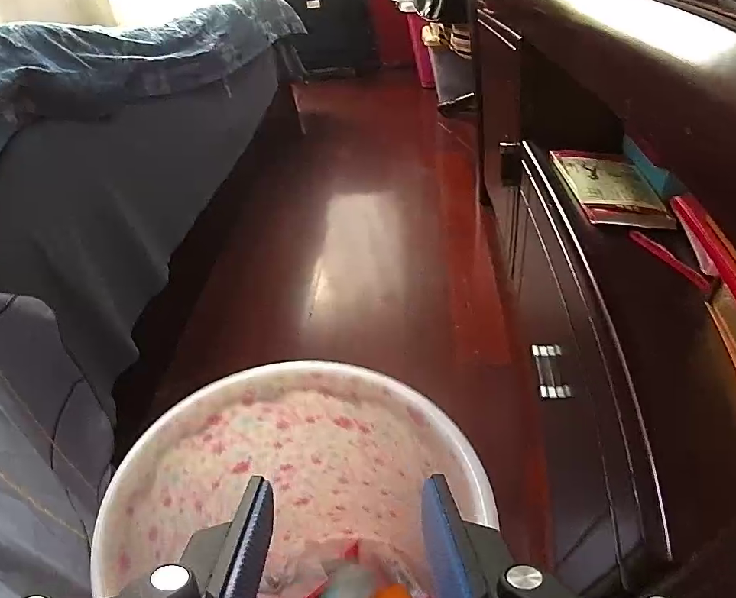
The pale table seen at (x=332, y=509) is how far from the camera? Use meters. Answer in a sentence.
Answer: I can't spot any pale table.
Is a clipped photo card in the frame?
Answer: no
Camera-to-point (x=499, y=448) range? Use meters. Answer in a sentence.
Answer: The depth of point (x=499, y=448) is 0.682 m.
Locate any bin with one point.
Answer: (x=168, y=453)
